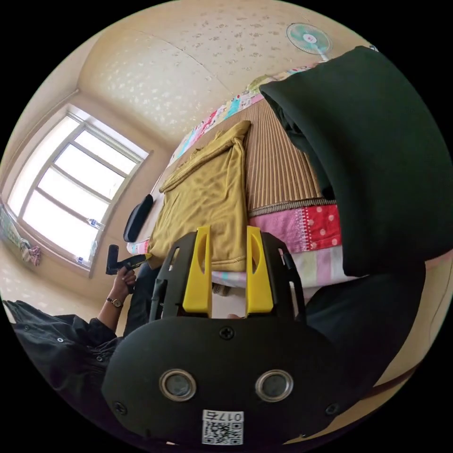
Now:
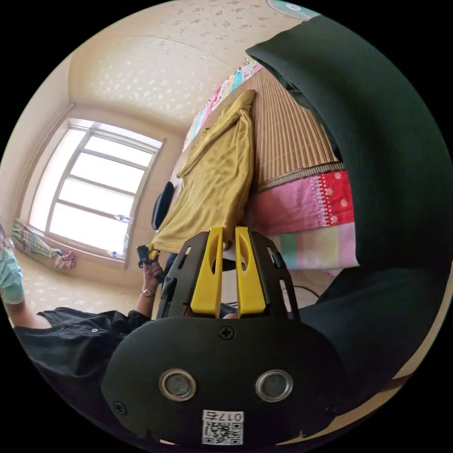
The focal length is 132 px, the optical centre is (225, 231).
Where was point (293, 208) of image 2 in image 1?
[278, 234]
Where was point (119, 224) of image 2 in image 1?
[89, 228]
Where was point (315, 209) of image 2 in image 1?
[297, 236]
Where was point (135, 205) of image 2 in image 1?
[109, 213]
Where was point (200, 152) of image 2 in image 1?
[188, 170]
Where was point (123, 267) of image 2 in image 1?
[87, 276]
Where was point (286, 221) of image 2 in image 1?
hidden
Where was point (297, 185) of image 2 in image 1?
[284, 215]
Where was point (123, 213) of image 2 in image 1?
[96, 218]
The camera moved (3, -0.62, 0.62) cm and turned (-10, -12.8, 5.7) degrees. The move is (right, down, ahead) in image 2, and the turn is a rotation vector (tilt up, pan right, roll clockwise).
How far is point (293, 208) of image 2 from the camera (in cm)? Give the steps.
Match in image 1: (278, 234)
Lens distortion: too large to triangulate
Estimated depth: about 16.5 cm
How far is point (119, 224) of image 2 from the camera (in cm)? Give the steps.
Match in image 1: (89, 228)
Lens distortion: too large to triangulate
Estimated depth: about 147.2 cm
